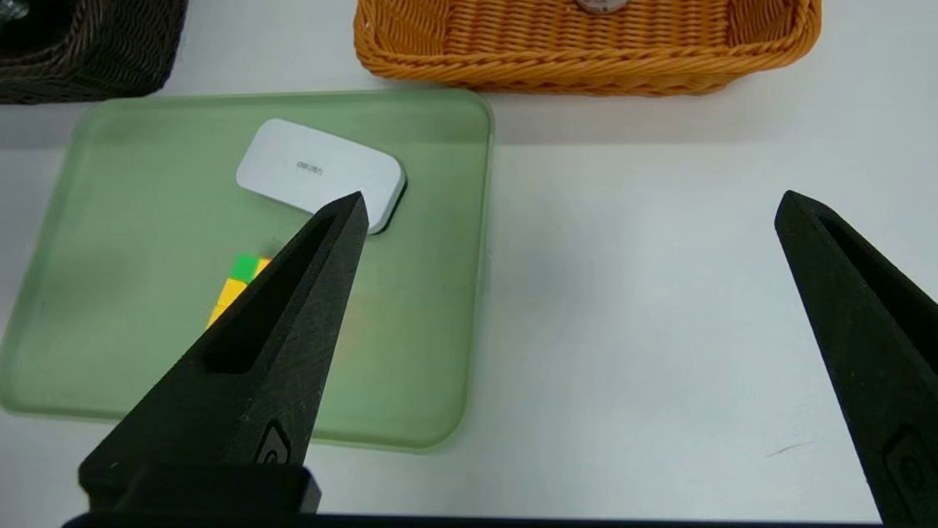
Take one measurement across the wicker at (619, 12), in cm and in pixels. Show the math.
Physical span: about 29.4 cm
Endpoints: (357, 12), (819, 12)
Span in the image = 819 - 357 = 462 px
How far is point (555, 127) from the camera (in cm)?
41.6
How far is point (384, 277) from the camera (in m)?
0.397
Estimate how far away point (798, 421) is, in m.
0.328
